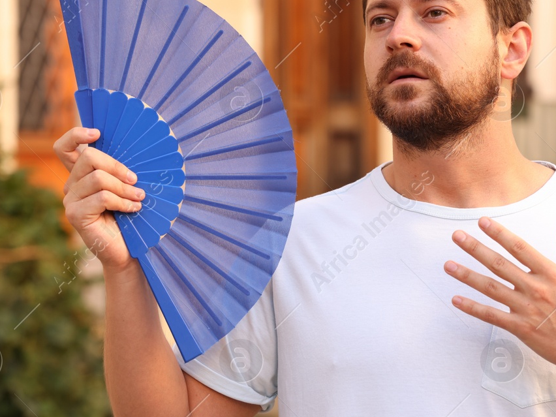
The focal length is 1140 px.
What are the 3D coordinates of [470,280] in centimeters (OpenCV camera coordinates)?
(28, 11, 166)

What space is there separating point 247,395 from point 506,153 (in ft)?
2.03

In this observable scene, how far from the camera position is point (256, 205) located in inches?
74.8

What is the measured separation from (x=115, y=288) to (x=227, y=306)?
0.19 metres

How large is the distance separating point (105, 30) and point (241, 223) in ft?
1.23

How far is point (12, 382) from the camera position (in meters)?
5.08

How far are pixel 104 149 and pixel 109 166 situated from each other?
58 millimetres

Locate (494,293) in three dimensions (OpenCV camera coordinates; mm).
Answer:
(312, 122, 1630)

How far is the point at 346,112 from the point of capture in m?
9.16

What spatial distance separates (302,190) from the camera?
8377 mm

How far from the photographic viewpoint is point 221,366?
1.95 m

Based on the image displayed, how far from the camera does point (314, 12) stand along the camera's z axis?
29.3 feet

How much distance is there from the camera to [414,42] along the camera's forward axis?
191 cm

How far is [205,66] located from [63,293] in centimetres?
370

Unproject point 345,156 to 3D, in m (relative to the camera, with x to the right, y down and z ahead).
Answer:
(0.54, -0.41, 9.11)

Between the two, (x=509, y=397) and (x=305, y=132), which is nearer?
(x=509, y=397)

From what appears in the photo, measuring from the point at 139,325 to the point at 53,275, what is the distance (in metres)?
3.61

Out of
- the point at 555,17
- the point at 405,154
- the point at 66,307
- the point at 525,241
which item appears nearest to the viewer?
the point at 525,241

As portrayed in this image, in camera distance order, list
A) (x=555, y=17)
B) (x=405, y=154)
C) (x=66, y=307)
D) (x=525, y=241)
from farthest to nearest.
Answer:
(x=555, y=17) > (x=66, y=307) > (x=405, y=154) > (x=525, y=241)

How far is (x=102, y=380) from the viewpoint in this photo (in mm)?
5474

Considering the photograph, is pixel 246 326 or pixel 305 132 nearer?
pixel 246 326

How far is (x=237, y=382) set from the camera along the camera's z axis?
6.40ft

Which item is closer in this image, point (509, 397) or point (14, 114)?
point (509, 397)
